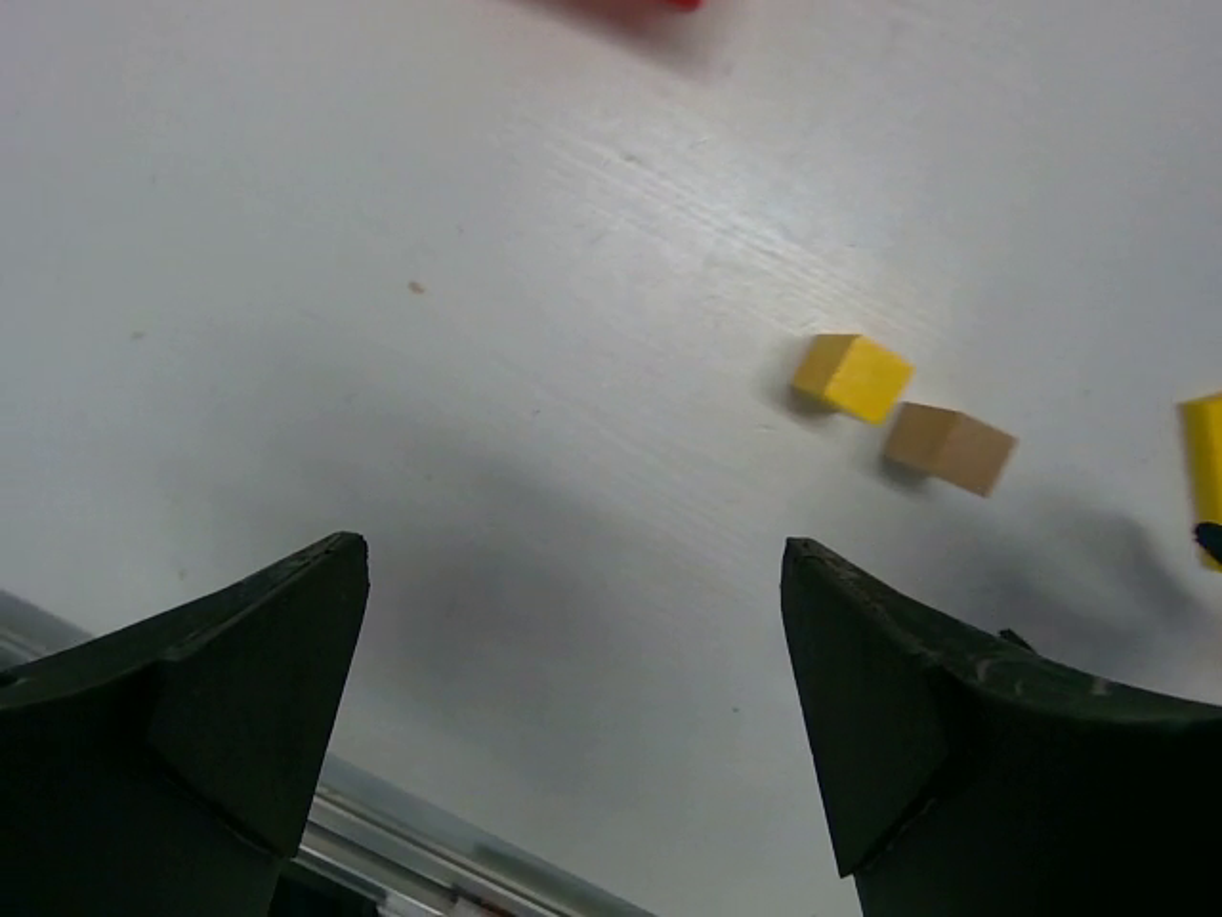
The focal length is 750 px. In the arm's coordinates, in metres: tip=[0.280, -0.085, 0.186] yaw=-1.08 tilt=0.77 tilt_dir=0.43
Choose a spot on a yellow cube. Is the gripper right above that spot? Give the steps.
Yellow cube: pixel (852, 373)
Where the gripper would land: (564, 458)
Gap right in the image ≈ 0.101 m
Gap up in the image ≈ 0.036 m
Image right, in the arm's axes = (cos(yaw), sin(yaw)) = (cos(-1.08), sin(-1.08)) = (0.471, -0.882)
Image up, in the arm's axes = (-sin(yaw), cos(yaw)) = (0.882, 0.471)
Move = gap right · image right + gap up · image up = 0.101 · (0.471, -0.882) + 0.036 · (0.882, 0.471) = (0.079, -0.072) m
New position = tip + move = (0.280, -0.085) + (0.079, -0.072) = (0.359, -0.157) m
Distance to move = √(0.079² + (-0.072)²) = 0.107 m
Lined up (within 0.02 m)? 0.107 ≥ 0.02, so no
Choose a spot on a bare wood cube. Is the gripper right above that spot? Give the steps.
Bare wood cube: pixel (951, 447)
Where the gripper would land: (564, 458)
Gap right in the image ≈ 0.139 m
Gap up in the image ≈ 0.010 m
Image right, in the arm's axes = (cos(yaw), sin(yaw)) = (cos(-1.08), sin(-1.08)) = (0.471, -0.882)
Image up, in the arm's axes = (-sin(yaw), cos(yaw)) = (0.882, 0.471)
Move = gap right · image right + gap up · image up = 0.139 · (0.471, -0.882) + 0.010 · (0.882, 0.471) = (0.074, -0.118) m
New position = tip + move = (0.280, -0.085) + (0.074, -0.118) = (0.354, -0.203) m
Distance to move = √(0.074² + (-0.118)²) = 0.139 m
Lined up (within 0.02 m)? 0.139 ≥ 0.02, so no
